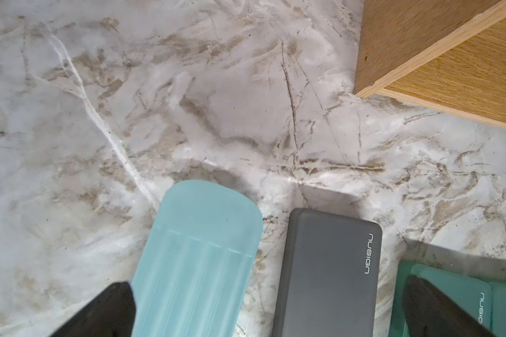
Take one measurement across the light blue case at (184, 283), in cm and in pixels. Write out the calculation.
Physical size ≈ 7.4 cm
Edges: (136, 270), (241, 300)
Apparent size = sqrt((241 - 136)^2 + (300 - 270)^2) = 109 px
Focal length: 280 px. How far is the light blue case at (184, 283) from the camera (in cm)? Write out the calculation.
Depth = focal length * physical size / apparent size = 280 * 7.4 / 109 = 19.0 cm
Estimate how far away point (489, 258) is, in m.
0.255
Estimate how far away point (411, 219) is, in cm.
24.6
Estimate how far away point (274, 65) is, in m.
0.242
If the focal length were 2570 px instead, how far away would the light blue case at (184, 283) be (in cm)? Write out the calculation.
Depth = focal length * physical size / apparent size = 2570 * 7.4 / 109 = 174.5 cm
